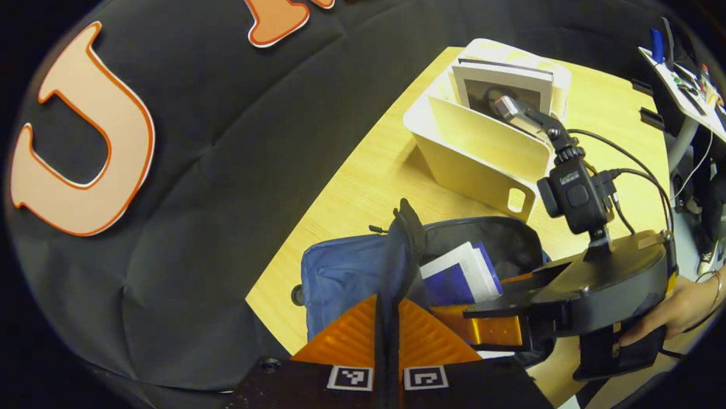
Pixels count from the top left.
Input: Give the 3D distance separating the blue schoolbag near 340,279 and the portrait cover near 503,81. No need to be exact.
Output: 0.44 m
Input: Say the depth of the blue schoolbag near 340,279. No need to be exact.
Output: 0.39 m
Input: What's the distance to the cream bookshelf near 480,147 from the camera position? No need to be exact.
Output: 0.42 m
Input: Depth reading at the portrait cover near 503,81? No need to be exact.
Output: 0.28 m
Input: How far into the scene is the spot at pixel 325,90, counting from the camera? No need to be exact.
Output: 0.46 m
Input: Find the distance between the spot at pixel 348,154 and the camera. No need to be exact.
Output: 0.65 m
